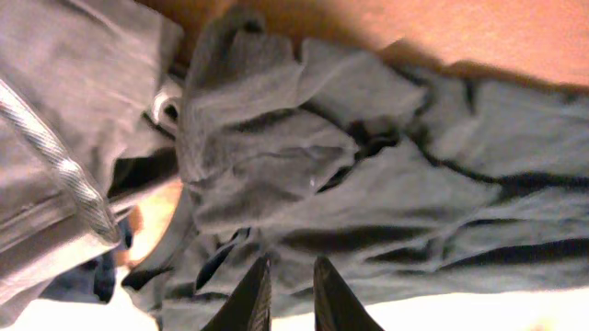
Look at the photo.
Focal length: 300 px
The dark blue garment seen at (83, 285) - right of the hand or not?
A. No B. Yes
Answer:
A
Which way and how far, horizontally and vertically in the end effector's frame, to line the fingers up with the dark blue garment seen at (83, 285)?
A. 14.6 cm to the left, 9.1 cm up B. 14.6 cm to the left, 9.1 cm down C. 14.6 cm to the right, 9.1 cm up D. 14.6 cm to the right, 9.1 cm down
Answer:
B
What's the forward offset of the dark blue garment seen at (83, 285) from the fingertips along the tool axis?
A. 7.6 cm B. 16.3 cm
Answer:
A
